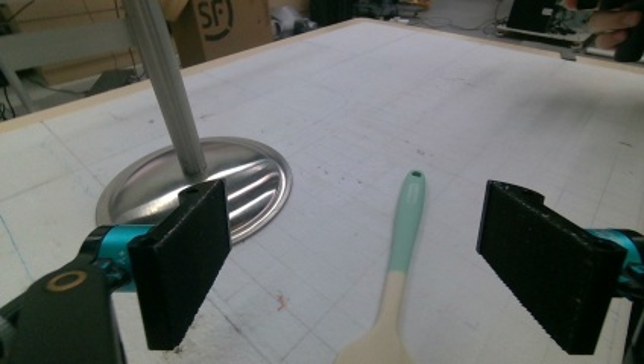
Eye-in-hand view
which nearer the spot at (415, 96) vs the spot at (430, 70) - The spot at (415, 96).
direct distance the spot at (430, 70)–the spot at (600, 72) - 245 mm.
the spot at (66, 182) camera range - 272 mm.
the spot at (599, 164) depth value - 290 mm.
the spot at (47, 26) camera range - 1684 mm.
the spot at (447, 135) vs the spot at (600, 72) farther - The spot at (600, 72).
